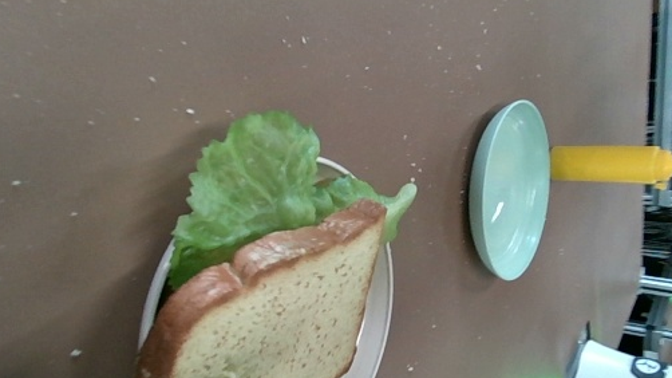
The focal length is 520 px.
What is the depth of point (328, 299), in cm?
27.1
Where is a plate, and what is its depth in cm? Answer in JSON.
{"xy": [510, 170], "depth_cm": 60.1}
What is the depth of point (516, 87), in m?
0.61
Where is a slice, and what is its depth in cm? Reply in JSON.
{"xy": [259, 331], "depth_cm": 22.9}
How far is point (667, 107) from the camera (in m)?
1.86
